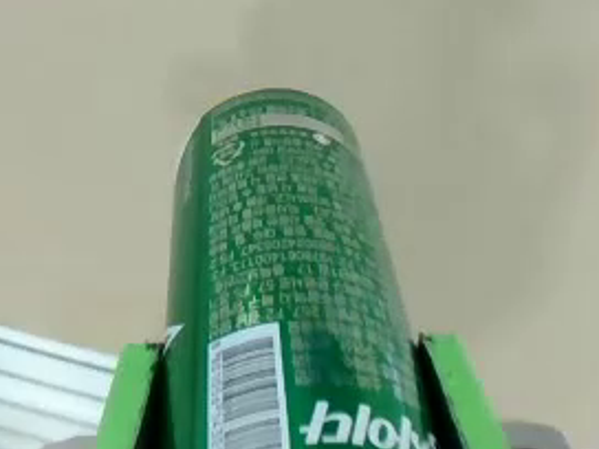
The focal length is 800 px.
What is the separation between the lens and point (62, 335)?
0.451 meters

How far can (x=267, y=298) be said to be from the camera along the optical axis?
0.405 ft

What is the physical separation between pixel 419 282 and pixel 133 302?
0.159 meters

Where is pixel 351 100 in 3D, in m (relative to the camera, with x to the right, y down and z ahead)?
(0.026, -0.061, 0.391)

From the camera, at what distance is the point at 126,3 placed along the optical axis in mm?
370

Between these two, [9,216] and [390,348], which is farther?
[9,216]

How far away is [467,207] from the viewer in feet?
1.367

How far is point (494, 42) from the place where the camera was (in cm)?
37.8

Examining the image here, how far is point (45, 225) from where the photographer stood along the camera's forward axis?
1.385 ft

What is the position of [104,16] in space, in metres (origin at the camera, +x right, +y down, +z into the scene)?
(-0.095, -0.101, 0.372)

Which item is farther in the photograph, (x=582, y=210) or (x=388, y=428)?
(x=582, y=210)

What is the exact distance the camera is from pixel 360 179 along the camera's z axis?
6.38 inches

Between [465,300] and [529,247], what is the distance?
0.152 feet

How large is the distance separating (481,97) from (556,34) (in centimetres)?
5.0

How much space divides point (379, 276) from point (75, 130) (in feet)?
0.977

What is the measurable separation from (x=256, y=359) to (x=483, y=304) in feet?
1.141

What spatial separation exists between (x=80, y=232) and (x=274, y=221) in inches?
12.05

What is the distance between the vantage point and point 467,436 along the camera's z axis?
0.354 ft

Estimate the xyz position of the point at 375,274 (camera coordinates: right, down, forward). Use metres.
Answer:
(0.013, 0.009, 0.135)

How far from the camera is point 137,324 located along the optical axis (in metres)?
0.448
